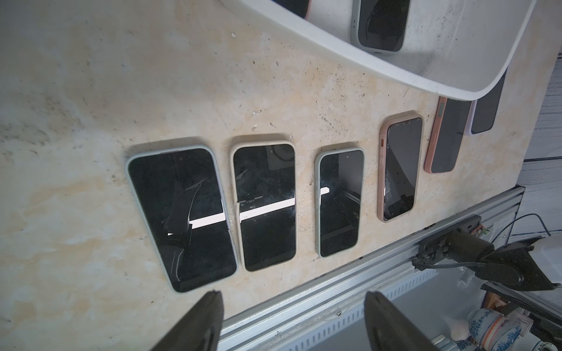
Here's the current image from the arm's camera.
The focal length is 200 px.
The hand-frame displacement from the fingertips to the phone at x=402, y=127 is 6.5 inches right, 1.2 inches up and 8.7 inches forward.
